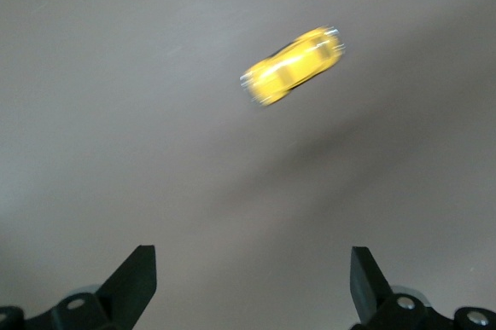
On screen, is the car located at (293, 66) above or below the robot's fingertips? above
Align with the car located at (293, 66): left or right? right
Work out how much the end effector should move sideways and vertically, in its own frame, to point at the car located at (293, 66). right: 2.9cm, up: 11.3cm
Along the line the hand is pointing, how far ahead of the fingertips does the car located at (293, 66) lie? roughly 21.1cm
